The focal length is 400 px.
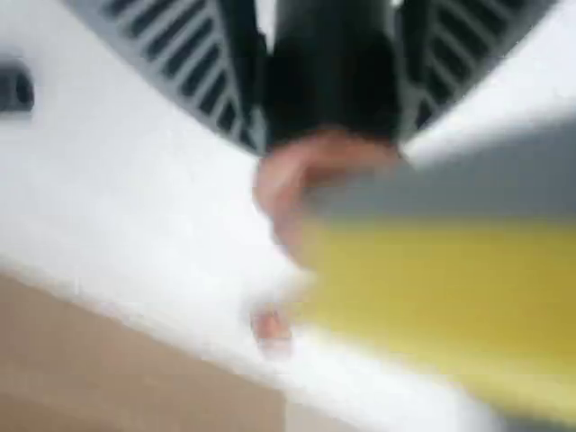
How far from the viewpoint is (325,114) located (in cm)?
8.5

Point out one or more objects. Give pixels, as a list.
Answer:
- black sleeve (333,71)
